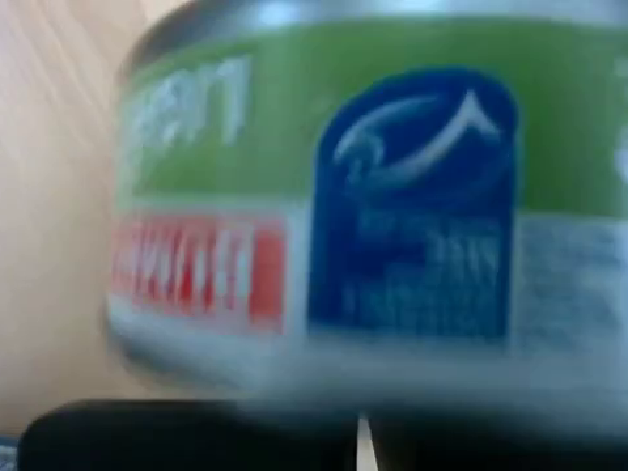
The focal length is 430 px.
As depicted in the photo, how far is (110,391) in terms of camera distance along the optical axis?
12.3 cm

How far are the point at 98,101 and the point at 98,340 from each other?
66mm

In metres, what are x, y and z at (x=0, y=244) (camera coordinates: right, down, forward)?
(-0.086, 0.002, 0.116)

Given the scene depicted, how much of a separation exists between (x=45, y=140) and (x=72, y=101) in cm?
1.3

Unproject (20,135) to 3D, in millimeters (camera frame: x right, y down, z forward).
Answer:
(-77, -26, 112)

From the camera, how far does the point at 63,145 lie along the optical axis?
11.2 centimetres

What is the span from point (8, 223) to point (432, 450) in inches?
4.70

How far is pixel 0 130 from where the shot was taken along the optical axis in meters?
0.112

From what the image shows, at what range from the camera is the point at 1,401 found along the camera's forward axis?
0.403 ft

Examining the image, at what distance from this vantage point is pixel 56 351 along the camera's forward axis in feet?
0.397

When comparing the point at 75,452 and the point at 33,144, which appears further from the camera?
the point at 33,144

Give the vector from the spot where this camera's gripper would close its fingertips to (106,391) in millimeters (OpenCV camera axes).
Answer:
(-73, 26, 14)

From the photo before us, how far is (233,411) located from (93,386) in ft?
0.355

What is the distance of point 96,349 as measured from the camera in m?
0.121

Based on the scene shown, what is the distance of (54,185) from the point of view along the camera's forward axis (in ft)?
0.374

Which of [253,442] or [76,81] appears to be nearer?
[253,442]

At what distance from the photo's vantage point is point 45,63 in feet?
0.359

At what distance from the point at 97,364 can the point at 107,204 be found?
0.152 feet

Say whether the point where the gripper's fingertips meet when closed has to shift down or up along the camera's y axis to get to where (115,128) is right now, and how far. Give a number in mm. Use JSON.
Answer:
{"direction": "up", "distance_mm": 48}

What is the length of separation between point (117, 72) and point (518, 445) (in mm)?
118

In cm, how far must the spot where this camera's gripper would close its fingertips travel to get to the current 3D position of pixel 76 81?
9.5

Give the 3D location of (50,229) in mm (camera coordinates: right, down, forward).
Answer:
(-72, -2, 116)

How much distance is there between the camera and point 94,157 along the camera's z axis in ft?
0.371
